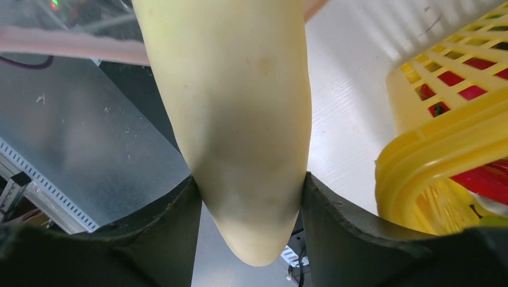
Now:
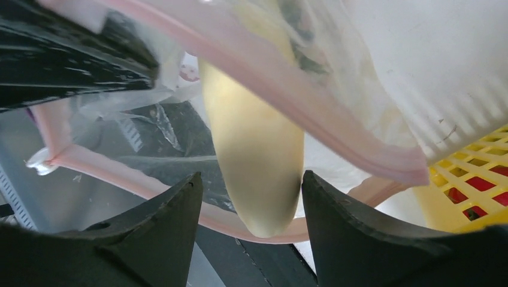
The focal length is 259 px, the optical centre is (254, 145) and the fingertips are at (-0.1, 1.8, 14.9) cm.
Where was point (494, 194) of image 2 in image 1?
[461, 88]
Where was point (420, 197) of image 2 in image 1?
[391, 92]
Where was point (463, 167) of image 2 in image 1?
[439, 61]
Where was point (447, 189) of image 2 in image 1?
[419, 85]
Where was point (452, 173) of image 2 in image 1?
[427, 68]
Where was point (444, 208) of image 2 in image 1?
[412, 106]
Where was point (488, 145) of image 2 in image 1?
[469, 35]
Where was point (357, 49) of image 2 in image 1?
out of view
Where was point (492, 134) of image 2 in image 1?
[477, 22]
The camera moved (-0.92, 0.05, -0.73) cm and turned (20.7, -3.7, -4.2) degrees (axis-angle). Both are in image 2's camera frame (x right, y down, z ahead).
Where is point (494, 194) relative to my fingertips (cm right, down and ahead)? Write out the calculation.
Same point in image 1: (461, 88)
Lens distortion: small
Without the rotation = (461, 88) rotated by (-20.7, 3.7, 4.2) degrees = (490, 199)
Shift in y = 199 - 194 = 5 px, too small to triangulate
Estimated depth ≈ 13.6 cm
Right of the camera = (x - centre x) * depth / focal length = (494 - 254) * 13.6 / 259 = 12.6 cm
Down from the camera = (y - centre y) * depth / focal length = (194 - 145) * 13.6 / 259 = 2.6 cm
Offset = (right, down, depth) - fingertips = (12.6, 2.6, 13.6) - (-0.1, 1.8, 14.9) = (12.7, 0.8, -1.3) cm
Would closing now pinch that exact spot? no
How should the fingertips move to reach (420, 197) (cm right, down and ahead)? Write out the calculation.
Same point in image 1: (391, 92)
Lens distortion: small
Without the rotation = (391, 92) rotated by (-20.7, 3.7, 4.2) degrees = (413, 198)
Shift in x = 413 - 420 = -7 px, too small to triangulate
Estimated depth ≈ 20.4 cm
Right of the camera = (x - centre x) * depth / focal length = (420 - 254) * 20.4 / 259 = 13.1 cm
Down from the camera = (y - centre y) * depth / focal length = (197 - 145) * 20.4 / 259 = 4.1 cm
Offset = (right, down, depth) - fingertips = (13.1, 4.1, 20.4) - (-0.1, 1.8, 14.9) = (13.2, 2.3, 5.5) cm
Would closing now pinch that exact spot? no
